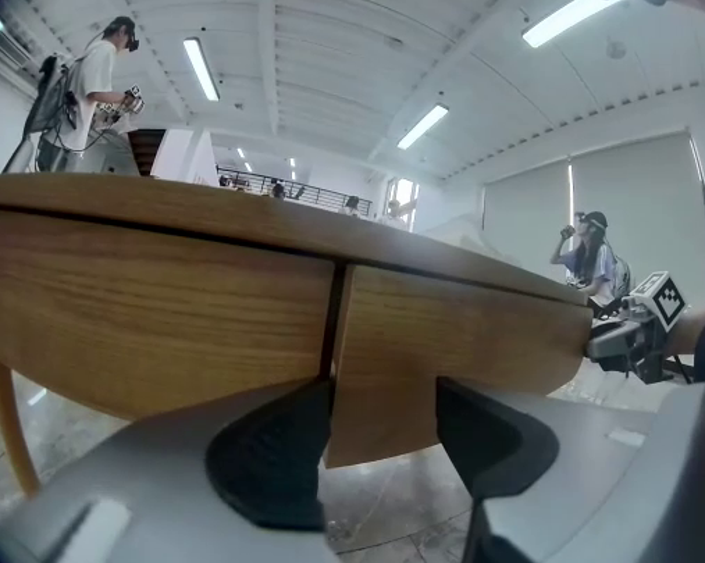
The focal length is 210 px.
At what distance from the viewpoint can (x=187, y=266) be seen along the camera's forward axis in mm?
78

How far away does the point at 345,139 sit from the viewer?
3.735m

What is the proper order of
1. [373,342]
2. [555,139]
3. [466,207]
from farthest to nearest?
1. [466,207]
2. [555,139]
3. [373,342]

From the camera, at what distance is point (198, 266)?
8.0 centimetres

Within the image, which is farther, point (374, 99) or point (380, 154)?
point (380, 154)

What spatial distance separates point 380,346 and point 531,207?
389.2 cm

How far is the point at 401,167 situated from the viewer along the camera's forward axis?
4.162 metres

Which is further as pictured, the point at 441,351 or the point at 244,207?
the point at 441,351

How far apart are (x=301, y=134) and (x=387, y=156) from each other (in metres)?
1.828

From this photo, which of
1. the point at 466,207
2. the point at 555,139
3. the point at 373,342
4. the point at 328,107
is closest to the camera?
the point at 373,342

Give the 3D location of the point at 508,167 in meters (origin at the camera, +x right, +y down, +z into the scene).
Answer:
(2.640, -2.005, 2.752)

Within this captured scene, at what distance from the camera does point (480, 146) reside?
288.6cm

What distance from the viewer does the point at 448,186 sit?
14.044ft

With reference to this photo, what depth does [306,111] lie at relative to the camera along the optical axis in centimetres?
301.4

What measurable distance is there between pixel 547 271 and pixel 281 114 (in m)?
5.077

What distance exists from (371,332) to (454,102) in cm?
347.2

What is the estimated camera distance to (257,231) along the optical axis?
0.312 ft

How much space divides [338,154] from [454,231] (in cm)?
442.5

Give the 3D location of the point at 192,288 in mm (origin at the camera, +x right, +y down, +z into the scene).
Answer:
(-69, 3, 81)

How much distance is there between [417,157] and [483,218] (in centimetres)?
185.5

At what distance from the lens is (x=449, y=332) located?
0.364ft

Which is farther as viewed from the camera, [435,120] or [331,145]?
[331,145]

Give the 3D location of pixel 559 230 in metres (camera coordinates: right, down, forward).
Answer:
(2.885, -0.732, 2.067)
